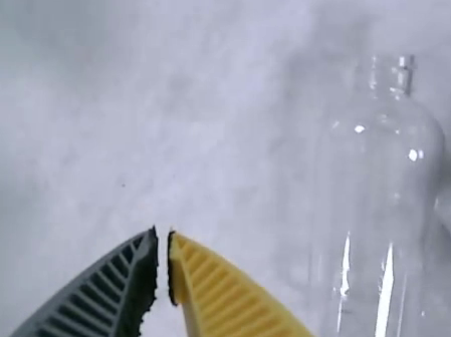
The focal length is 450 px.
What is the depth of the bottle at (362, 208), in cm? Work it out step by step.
Real size: about 4.8 cm
Endpoints: (314, 204), (430, 215)
Apparent size = sqrt((430 - 314)^2 + (215 - 204)^2) = 117 px
Depth = focal length * real size / apparent size = 450 * 4.8 / 117 = 18.5 cm
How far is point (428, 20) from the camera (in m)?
0.163
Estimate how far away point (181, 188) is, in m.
0.179
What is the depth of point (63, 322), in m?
0.093
